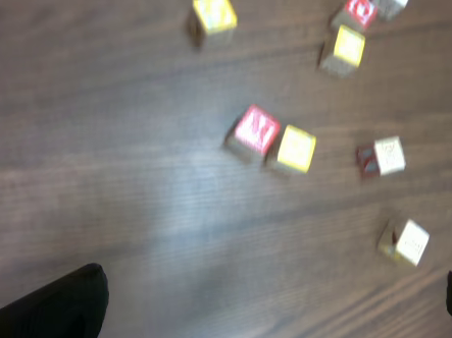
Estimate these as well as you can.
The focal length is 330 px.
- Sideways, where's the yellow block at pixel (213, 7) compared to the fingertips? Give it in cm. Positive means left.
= 5.0
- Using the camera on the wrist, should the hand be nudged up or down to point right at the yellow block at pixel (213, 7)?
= up
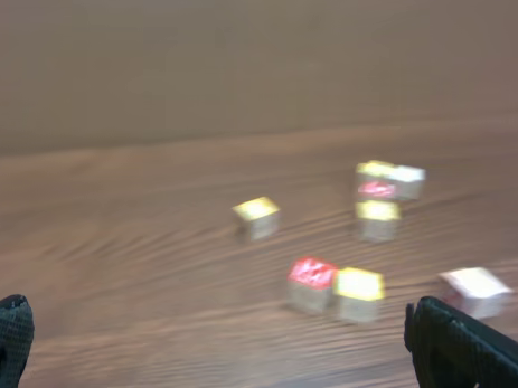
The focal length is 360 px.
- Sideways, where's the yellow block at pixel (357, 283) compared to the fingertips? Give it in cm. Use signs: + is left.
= -11.6
